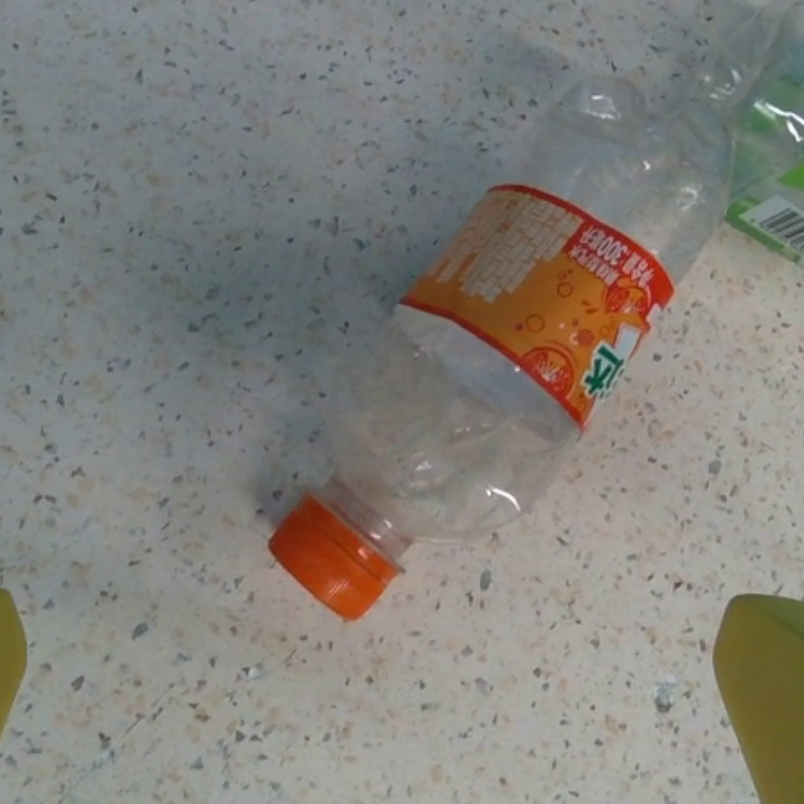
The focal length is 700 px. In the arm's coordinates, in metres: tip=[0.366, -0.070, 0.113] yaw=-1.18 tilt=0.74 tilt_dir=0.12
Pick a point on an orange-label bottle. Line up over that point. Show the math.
Orange-label bottle: at (529, 355)
Spot straight below the gripper: (296, 589)
Gap right in the image ≈ 0.048 m
Gap up in the image ≈ 0.052 m
Image right, in the arm's axes = (cos(yaw), sin(yaw)) = (cos(-1.18), sin(-1.18)) = (0.381, -0.925)
Image up, in the arm's axes = (-sin(yaw), cos(yaw)) = (0.925, 0.381)
Move = gap right * image right + gap up * image up = 0.048 * (0.381, -0.925) + 0.052 * (0.925, 0.381) = (0.066, -0.025) m
Target = tip + move = (0.366, -0.070) + (0.066, -0.025) = (0.432, -0.095) m
Distance to move = sqrt(0.066^2 + (-0.025)^2) = 0.071 m
Lined up to begin with (within 0.02 m)? 0.071 >= 0.02, so no
